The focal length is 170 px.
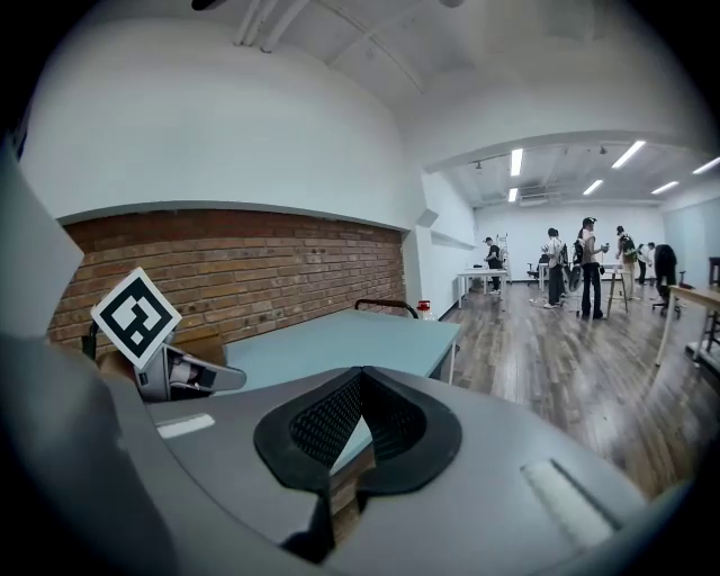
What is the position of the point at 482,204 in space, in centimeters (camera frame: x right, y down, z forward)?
(406.9, -275.2, 473.3)

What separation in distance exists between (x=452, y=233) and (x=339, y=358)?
11.111ft

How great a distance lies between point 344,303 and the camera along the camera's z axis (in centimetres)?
126.7

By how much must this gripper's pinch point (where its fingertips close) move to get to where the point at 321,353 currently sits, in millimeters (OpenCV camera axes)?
(-144, 202, 488)

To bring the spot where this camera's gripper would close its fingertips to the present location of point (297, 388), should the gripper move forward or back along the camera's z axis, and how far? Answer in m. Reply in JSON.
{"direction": "back", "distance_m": 0.029}

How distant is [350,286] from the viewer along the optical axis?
1308 mm

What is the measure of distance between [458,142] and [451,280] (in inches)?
101.48

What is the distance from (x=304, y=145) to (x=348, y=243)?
0.749m

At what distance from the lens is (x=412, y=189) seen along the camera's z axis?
1.698 meters

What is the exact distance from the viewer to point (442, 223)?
263.3cm

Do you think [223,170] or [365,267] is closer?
[223,170]

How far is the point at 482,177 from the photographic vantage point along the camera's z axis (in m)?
3.403

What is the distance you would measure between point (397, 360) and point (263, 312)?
2.421 feet

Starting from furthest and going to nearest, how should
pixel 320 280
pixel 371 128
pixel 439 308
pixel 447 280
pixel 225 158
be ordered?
pixel 447 280, pixel 439 308, pixel 371 128, pixel 320 280, pixel 225 158

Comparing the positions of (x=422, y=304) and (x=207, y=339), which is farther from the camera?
(x=422, y=304)

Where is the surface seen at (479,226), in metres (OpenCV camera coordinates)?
(4.068, -2.026, 5.010)

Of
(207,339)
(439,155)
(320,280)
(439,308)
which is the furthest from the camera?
(439,308)

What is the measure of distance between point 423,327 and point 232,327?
93.4cm

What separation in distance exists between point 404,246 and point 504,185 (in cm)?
468.4

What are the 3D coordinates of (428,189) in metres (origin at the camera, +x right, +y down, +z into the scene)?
(0.744, -1.079, 1.695)

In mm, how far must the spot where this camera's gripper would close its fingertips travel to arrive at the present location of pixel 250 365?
615

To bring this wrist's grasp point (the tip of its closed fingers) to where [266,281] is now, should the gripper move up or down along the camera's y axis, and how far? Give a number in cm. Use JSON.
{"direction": "up", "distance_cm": 7.2}

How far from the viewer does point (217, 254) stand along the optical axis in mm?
676

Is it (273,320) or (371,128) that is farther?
(371,128)

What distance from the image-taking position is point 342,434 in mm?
80

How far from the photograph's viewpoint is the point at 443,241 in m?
3.023

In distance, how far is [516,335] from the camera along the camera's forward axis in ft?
5.783
